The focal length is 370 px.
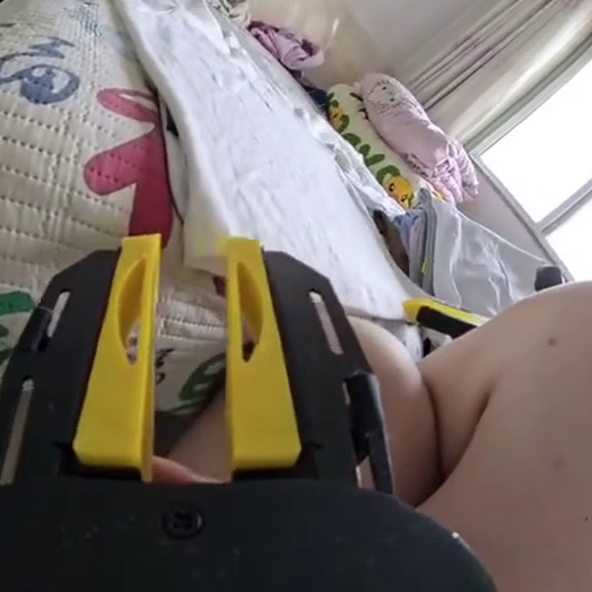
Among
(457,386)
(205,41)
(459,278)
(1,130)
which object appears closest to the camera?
(1,130)

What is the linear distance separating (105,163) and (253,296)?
144 mm

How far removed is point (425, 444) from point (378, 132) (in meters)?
1.939

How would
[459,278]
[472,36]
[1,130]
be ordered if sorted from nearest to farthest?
[1,130]
[459,278]
[472,36]

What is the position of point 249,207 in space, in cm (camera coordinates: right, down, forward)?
(-3.3, -6.4, 26.5)

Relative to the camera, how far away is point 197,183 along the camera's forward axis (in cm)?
22.8

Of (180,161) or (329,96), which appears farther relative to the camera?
(329,96)

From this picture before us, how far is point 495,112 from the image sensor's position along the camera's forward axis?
231.7cm

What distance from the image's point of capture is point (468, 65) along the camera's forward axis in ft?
7.487

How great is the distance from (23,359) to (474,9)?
11.768ft

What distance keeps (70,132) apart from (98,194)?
4.0 cm

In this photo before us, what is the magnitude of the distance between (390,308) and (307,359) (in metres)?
0.428

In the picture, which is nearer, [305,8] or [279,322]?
[279,322]

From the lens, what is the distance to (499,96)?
85.94 inches

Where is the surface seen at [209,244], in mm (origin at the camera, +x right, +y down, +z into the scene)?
(-52, -31, 221)

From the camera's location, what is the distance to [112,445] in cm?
6.1

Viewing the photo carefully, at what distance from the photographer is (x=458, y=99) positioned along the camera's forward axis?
2286 millimetres

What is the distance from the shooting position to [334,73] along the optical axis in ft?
8.288

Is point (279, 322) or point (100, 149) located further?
point (100, 149)

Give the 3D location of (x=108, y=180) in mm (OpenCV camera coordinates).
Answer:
(-103, -63, 181)

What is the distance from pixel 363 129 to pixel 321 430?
2.088 metres

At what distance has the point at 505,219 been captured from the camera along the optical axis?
80.36 inches

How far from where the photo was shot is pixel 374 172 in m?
1.783
